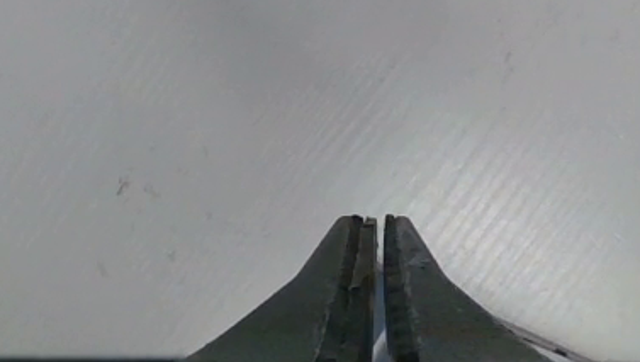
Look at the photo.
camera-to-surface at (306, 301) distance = 9.9 centimeters
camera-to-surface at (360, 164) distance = 31.4 centimeters
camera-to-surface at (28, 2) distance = 31.6 centimeters
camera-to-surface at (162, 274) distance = 34.2 centimeters
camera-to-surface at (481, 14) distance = 29.4 centimeters
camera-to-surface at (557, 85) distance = 29.7 centimeters
